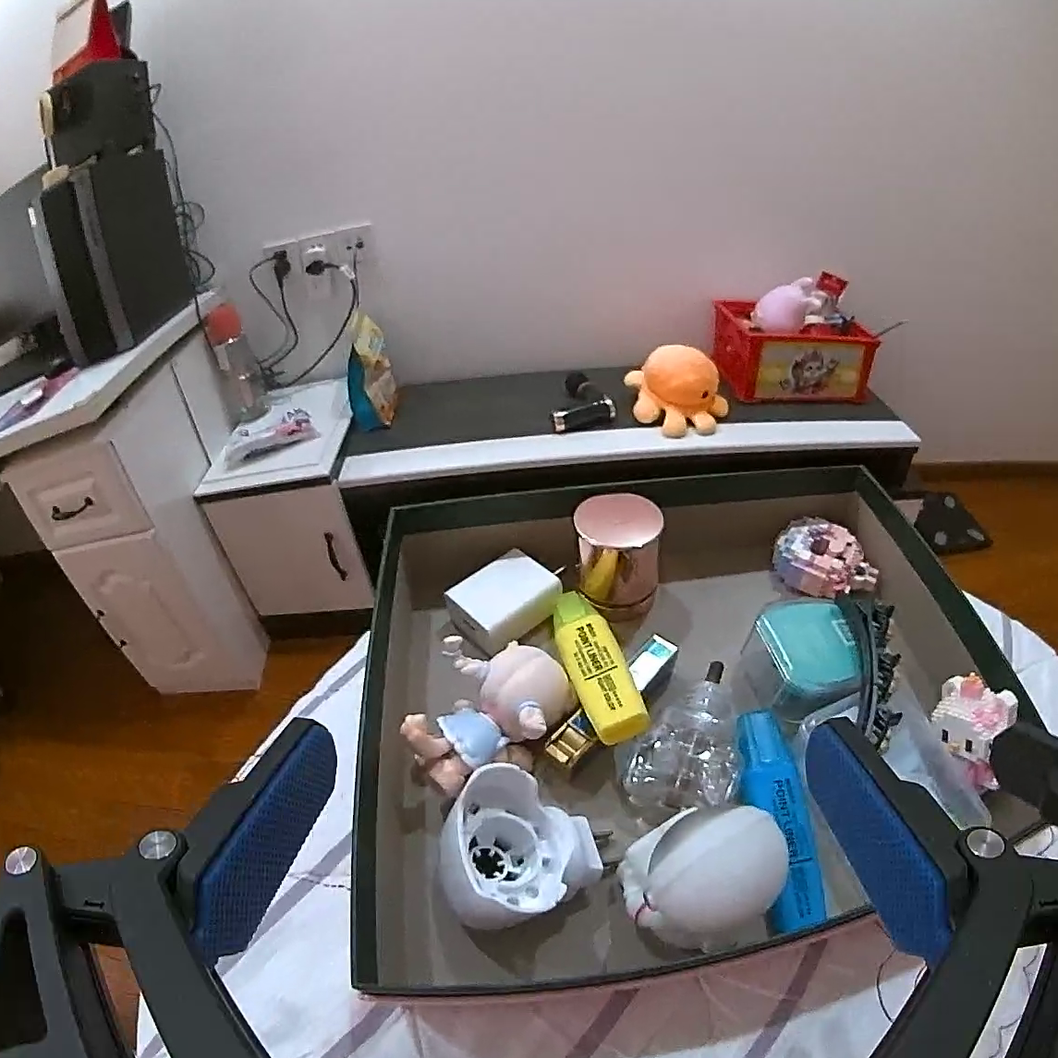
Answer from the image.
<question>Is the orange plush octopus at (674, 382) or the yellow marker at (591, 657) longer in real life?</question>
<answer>the orange plush octopus</answer>
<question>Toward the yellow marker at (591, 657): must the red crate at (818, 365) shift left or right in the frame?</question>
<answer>left</answer>
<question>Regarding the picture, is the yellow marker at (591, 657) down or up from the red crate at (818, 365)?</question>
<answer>down</answer>
